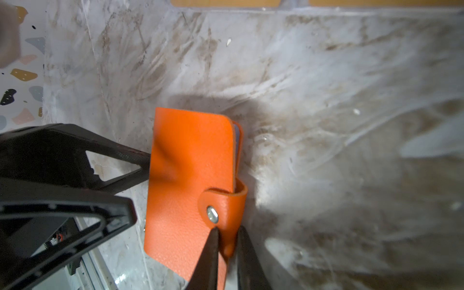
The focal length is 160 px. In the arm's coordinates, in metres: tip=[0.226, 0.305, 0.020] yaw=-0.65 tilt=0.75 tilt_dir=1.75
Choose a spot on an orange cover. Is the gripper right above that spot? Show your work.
Orange cover: at (194, 181)
Spot straight below the gripper: (227, 236)
Gap right in the image ≈ -0.017 m
Gap up in the image ≈ 0.029 m
Image right, in the arm's axes = (cos(yaw), sin(yaw)) = (cos(-0.65), sin(-0.65)) = (0.796, -0.605)
Image up, in the arm's axes = (-sin(yaw), cos(yaw)) = (0.605, 0.796)
Move = gap right × image right + gap up × image up = -0.017 × (0.796, -0.605) + 0.029 × (0.605, 0.796) = (0.004, 0.033) m
New position = tip + move = (0.226, 0.305) + (0.004, 0.033) = (0.230, 0.338) m
Length of the move = √(0.004² + 0.033²) = 0.033 m
Lined up (within 0.02 m)? 0.033 ≥ 0.02, so no
